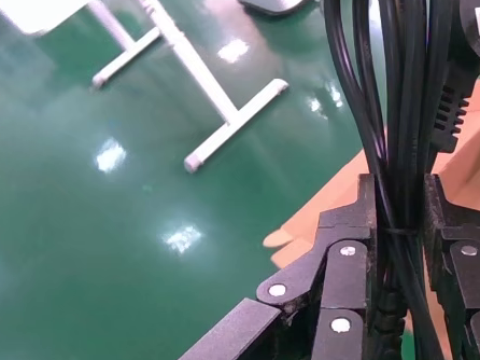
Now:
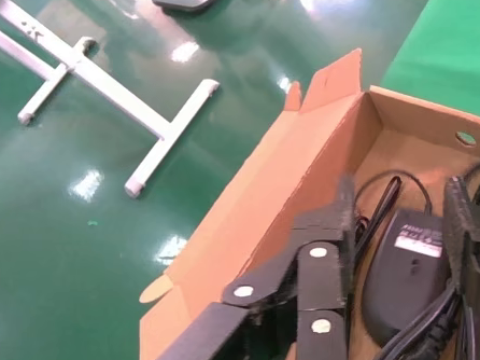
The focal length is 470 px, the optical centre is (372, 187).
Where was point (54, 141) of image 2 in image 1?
[120, 107]
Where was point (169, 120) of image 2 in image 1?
[238, 108]
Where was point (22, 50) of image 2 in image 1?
[111, 20]
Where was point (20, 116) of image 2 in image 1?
[95, 80]
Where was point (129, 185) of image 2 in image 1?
[189, 160]
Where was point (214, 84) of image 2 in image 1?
[284, 84]
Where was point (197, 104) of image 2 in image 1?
[265, 98]
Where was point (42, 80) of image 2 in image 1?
[121, 50]
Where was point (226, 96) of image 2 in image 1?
[290, 97]
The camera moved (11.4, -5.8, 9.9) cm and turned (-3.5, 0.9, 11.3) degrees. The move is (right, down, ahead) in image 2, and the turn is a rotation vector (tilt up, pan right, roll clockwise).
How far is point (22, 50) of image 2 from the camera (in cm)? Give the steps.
Match in image 1: (111, 20)
Lens distortion: too large to triangulate
Depth ≈ 205.3 cm
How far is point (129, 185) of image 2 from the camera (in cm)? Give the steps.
Match in image 1: (189, 160)
Lens distortion: small
With the camera's turn undone = (189, 160) rotated by (3.5, -0.9, -11.3) degrees = (175, 169)
Shift in x = 175 - 129 = 46 px
Pixels from centre = 175 - 372 = -197 px
Depth = (focal length · move right - pixels from centre · move ahead) / shift = (470 · 11.4 - (-197) · 9.9) / 46 = (5358 - (-1950.3)) / 46 = 7308.3 / 46 = 158.9 cm
